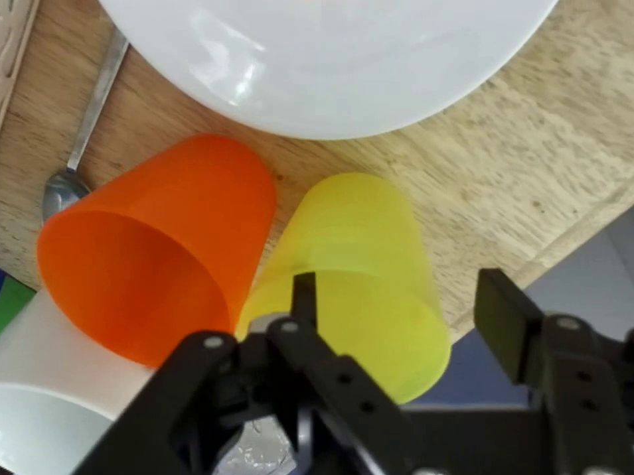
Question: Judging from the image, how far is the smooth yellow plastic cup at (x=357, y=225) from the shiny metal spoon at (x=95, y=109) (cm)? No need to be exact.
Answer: 13

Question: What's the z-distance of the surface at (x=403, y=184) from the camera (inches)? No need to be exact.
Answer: 9

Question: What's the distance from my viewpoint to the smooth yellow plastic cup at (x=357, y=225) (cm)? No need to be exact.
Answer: 18

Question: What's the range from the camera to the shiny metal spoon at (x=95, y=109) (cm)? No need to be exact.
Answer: 22

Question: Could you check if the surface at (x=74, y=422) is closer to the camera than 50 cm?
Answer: yes

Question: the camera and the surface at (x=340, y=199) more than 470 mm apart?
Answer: no

